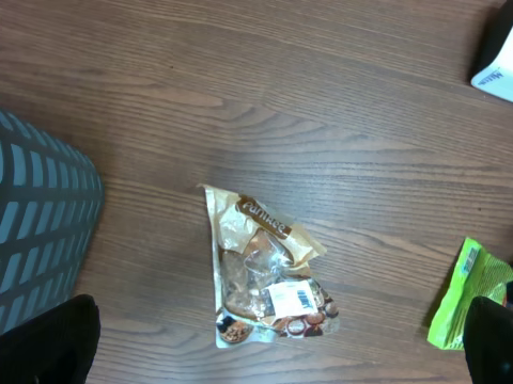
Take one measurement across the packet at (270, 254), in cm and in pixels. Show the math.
Actual span ≈ 15.4 cm
Opposite edges: (266, 207), (277, 336)
Span in pixels = √((277 − 266)² + (336 − 207)²) = 129 px
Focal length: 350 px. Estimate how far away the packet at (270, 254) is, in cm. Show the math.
Distance from the camera = focal length × actual span / span in pixels = 350 × 15.4 / 129 = 41.8 cm
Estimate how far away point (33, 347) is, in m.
0.071
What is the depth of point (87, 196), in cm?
33.9
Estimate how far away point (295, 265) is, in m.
0.404
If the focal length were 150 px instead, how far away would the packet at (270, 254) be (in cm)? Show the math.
Distance from the camera = focal length × actual span / span in pixels = 150 × 15.4 / 129 = 17.9 cm
